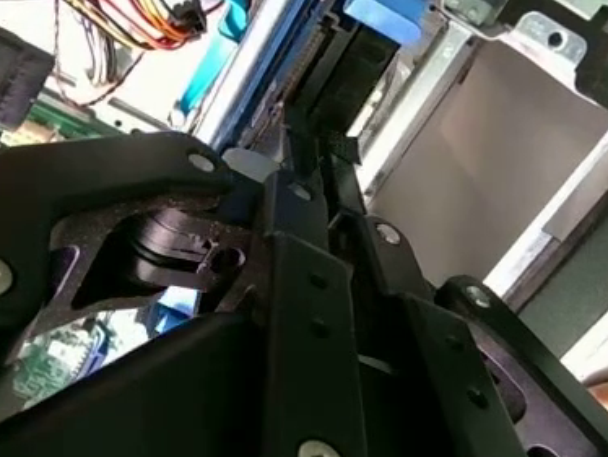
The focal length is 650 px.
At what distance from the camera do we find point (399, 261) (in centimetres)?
12.2

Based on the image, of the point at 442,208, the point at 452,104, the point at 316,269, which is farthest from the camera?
the point at 452,104

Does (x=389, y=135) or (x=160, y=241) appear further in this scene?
(x=389, y=135)

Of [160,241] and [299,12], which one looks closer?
[160,241]

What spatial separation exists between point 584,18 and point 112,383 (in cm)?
12.3

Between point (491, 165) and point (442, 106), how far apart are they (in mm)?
79

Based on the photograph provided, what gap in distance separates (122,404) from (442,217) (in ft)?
0.645

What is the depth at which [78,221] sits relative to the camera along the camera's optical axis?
8.8 centimetres

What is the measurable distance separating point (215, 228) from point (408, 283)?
0.117 ft

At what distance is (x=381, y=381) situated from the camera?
9.2cm

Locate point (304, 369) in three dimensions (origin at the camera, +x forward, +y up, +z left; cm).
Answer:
(7.6, -1.6, 0.0)

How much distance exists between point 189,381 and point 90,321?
293 mm

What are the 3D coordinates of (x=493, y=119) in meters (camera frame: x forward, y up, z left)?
(0.241, 0.041, -0.070)

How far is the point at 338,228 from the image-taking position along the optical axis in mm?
132

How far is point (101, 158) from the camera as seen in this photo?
9.7 cm

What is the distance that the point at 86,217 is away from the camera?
89 mm

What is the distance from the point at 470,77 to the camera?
0.281 metres

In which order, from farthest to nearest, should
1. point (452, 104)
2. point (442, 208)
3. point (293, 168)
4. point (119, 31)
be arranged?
point (452, 104)
point (442, 208)
point (119, 31)
point (293, 168)

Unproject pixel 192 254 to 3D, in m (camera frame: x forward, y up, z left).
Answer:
(0.111, -0.004, 0.019)

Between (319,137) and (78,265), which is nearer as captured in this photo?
(78,265)

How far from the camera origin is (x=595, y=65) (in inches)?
5.45

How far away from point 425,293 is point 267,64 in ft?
0.228

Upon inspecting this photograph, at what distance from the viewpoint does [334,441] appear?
69 mm
